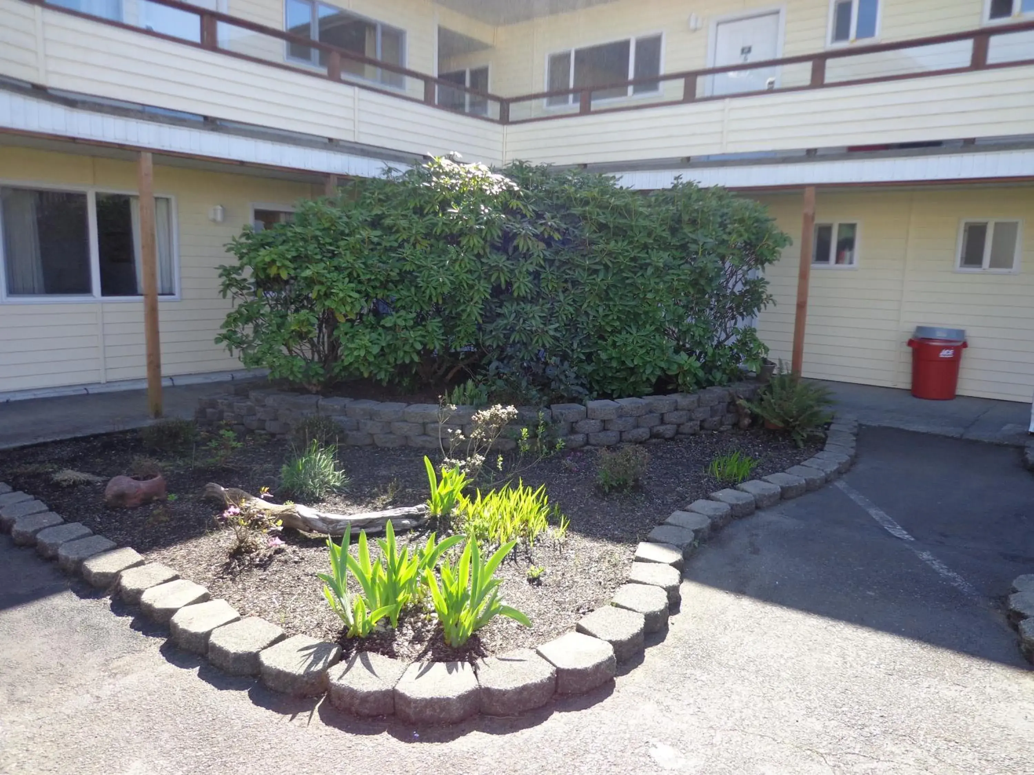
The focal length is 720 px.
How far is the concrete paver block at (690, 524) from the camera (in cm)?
507.0
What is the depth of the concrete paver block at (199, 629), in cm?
354.9
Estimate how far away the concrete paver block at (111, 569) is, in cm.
412.5
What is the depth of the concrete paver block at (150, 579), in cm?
395.7
